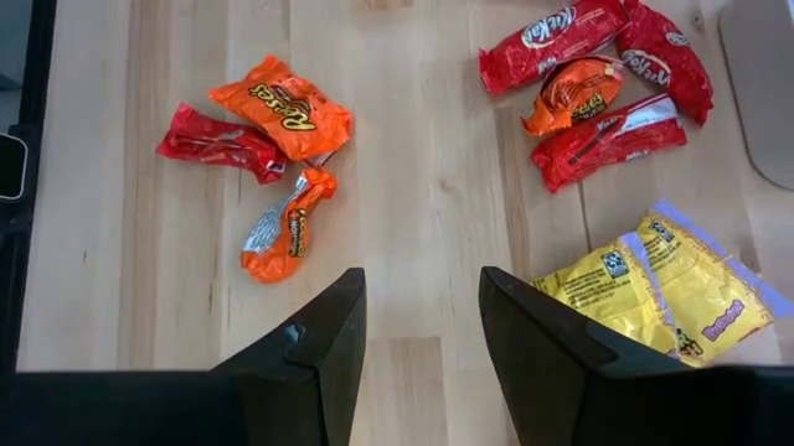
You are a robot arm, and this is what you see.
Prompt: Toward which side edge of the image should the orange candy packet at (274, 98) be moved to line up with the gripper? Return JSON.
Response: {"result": "right"}

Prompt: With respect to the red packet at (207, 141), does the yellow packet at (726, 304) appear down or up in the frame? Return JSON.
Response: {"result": "down"}

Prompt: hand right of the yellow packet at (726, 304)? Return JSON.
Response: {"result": false}

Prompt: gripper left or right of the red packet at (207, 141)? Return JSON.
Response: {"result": "right"}

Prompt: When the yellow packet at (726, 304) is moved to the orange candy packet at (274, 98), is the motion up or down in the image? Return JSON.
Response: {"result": "up"}

